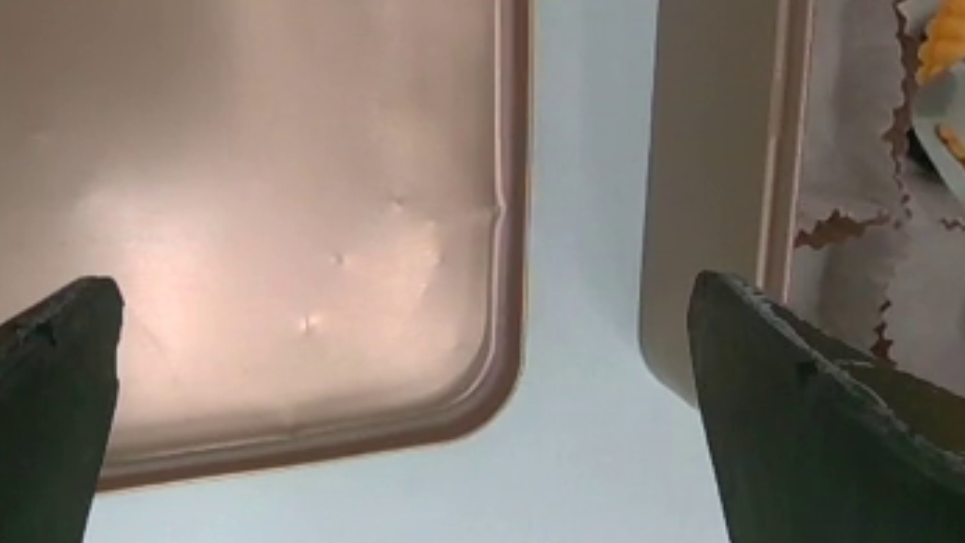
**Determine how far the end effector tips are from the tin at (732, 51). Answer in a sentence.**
Right now, the tin at (732, 51) is 5.2 in from the gripper tips.

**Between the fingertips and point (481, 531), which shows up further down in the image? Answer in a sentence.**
In the image, point (481, 531) appears further down.

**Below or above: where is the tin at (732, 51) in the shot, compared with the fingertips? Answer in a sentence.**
The tin at (732, 51) appears above the fingertips in the shot.

